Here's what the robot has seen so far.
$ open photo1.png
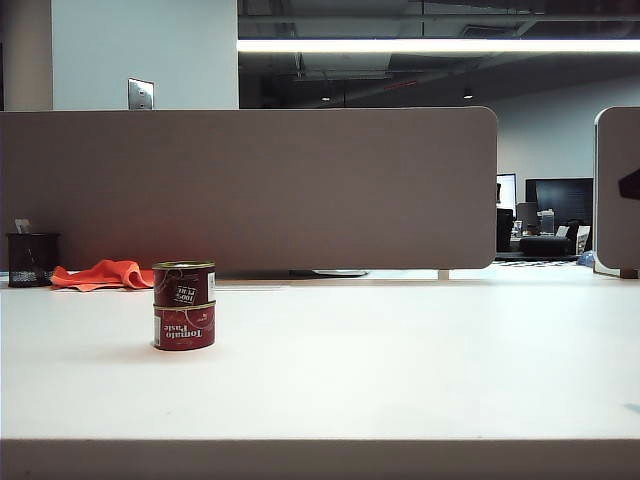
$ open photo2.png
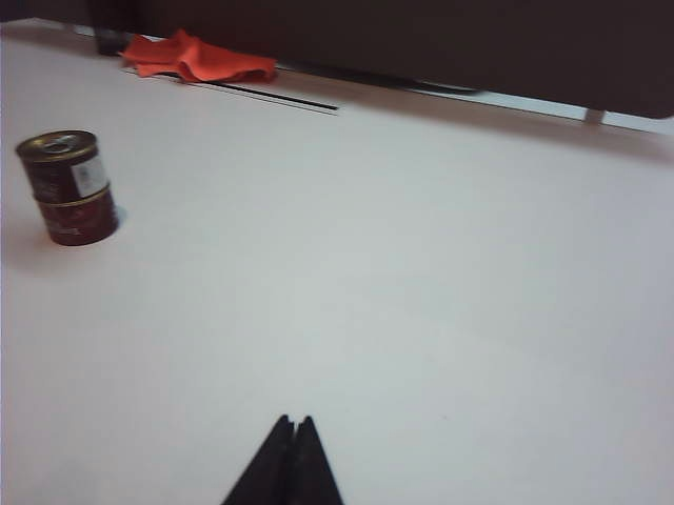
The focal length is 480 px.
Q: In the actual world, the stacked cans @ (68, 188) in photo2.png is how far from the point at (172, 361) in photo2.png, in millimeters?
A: 163
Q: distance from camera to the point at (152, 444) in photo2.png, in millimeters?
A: 237
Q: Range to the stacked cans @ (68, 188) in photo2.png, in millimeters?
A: 349
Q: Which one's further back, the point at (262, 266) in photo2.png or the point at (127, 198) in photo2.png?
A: point at (127, 198) in photo2.png
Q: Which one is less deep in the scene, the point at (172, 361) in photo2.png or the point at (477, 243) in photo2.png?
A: point at (172, 361) in photo2.png
